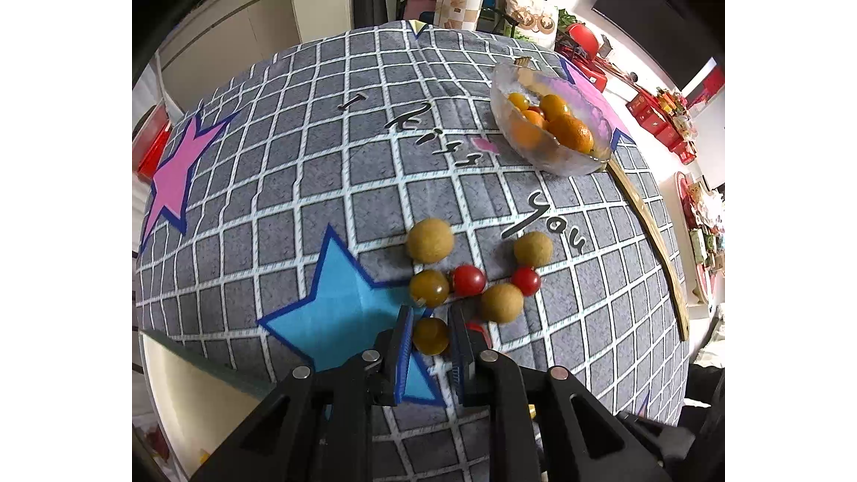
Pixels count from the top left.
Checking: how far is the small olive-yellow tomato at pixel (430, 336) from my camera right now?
~0.120 m.
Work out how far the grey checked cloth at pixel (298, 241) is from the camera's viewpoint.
~0.141 m.
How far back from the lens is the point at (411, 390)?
~0.126 m.
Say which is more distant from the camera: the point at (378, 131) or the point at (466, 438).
The point at (378, 131).
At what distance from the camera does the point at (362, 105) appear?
~0.176 m.
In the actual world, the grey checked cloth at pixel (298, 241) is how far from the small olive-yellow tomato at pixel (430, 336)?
~0.109 m.
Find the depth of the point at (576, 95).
~0.161 m.
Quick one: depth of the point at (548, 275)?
~0.155 m.
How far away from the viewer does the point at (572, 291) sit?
~0.154 m.
